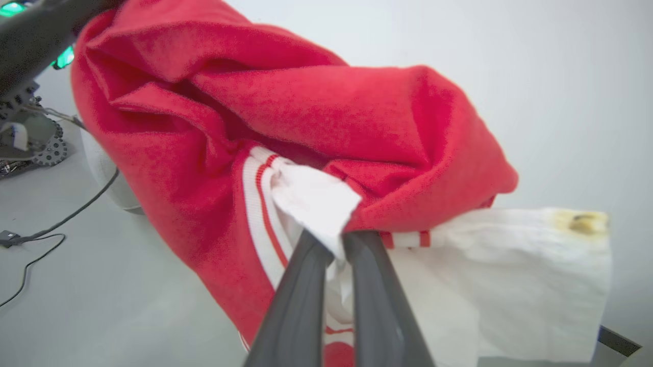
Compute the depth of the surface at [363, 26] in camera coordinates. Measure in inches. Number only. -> 22.2
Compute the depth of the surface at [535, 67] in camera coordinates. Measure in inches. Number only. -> 14.4
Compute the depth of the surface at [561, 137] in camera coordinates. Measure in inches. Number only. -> 15.0
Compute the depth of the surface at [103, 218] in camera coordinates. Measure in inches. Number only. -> 39.5
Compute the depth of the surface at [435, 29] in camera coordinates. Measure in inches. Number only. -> 17.7
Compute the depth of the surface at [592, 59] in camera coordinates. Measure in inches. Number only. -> 12.3
